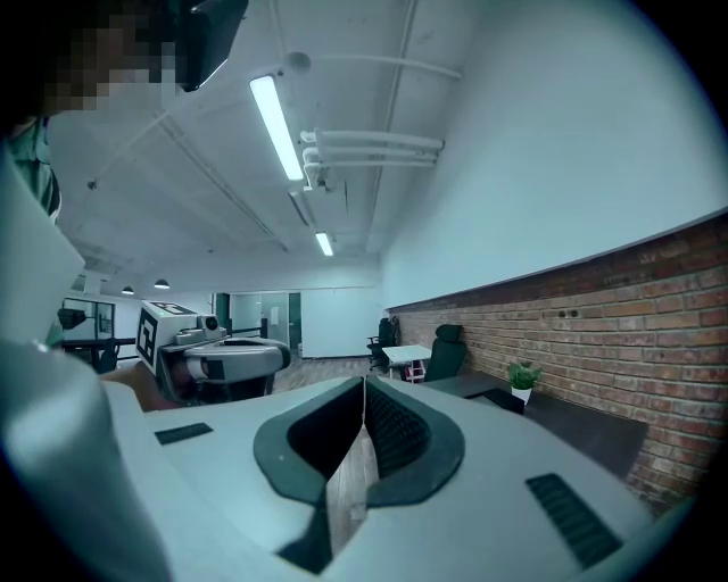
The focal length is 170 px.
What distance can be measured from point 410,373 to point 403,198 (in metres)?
2.53

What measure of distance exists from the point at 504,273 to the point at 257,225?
4.21m

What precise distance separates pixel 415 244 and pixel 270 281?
4248 millimetres

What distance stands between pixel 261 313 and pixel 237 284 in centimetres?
114.9

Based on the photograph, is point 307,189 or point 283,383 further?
point 283,383

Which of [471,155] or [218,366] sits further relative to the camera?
[471,155]

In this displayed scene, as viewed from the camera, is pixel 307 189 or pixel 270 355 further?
pixel 307 189

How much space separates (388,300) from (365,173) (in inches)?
106.95

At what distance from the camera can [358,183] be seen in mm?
2294

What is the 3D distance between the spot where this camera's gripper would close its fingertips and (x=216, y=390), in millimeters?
157

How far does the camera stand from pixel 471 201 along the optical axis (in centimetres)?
103.1

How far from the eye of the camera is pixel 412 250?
232.4 cm

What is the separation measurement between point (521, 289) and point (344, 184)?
6.929 ft

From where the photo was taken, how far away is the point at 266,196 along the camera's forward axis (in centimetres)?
245.4

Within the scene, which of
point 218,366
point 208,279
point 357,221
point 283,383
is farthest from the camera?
point 208,279

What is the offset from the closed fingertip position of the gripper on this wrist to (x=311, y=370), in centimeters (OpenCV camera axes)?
(-118.6, 174.9, 356.0)

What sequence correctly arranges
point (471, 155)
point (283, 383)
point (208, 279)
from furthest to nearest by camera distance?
point (208, 279) > point (283, 383) > point (471, 155)

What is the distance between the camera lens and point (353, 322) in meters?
4.70

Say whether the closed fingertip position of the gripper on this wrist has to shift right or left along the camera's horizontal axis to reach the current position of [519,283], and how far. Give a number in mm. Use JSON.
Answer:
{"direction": "right", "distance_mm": 949}

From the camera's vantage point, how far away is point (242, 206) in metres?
2.52

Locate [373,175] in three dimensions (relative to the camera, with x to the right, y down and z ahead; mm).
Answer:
(152, -1644, 2146)

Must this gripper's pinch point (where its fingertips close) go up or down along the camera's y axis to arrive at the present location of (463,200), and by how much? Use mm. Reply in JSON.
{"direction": "up", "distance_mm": 759}

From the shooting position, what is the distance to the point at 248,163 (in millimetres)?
1729

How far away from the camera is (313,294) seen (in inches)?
187.88

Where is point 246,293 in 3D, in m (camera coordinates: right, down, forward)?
(-3.626, 0.058, 4.742)

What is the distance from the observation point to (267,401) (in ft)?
0.21

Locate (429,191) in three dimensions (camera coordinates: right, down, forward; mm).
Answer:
(727, -1100, 1650)
